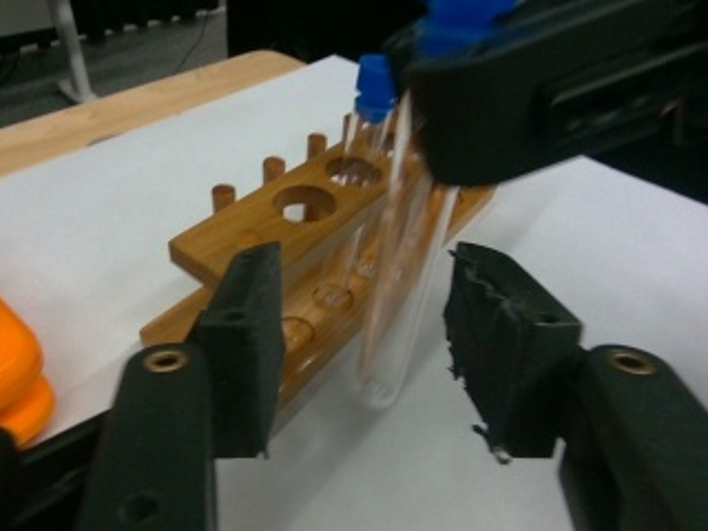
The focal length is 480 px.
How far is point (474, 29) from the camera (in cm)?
8.7
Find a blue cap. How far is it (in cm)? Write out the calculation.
Position in the image: (372, 82)
Edge pixels: (376, 54), (376, 122)
Apparent size = 122 − 54 = 68 px
Real size ≈ 2.3 cm
Depth = focal length × real size / apparent size = 480 × 2.3 / 68 = 16.2 cm
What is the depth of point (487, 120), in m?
0.078
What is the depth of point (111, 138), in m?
0.348
